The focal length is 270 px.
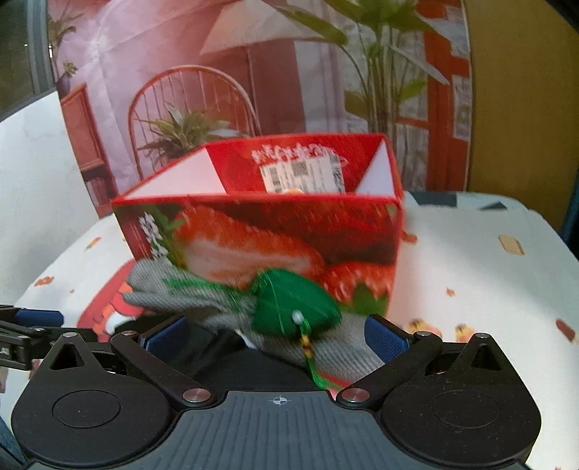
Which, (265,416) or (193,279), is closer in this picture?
(265,416)

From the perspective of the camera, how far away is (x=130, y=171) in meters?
0.780

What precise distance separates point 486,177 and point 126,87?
3.328 feet

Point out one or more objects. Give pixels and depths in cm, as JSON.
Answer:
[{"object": "green stuffed sachet", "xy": [295, 307], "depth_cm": 20.1}]

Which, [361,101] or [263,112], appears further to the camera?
[263,112]

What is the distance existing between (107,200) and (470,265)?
1.104 meters

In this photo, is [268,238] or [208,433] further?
[268,238]

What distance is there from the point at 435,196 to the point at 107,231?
716 mm

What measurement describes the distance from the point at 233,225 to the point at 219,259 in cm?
4.8

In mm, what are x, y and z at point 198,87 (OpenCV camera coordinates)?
(-203, -421, 575)

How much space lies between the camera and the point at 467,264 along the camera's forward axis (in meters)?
0.292

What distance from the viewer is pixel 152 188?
34.4cm

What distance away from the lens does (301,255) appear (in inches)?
9.11

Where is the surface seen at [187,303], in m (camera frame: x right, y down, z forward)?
(-0.093, 0.052, 0.265)

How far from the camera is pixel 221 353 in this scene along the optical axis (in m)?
0.229

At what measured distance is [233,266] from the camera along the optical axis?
0.267m

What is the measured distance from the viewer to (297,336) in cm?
20.6

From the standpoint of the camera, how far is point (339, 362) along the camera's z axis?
0.639 feet
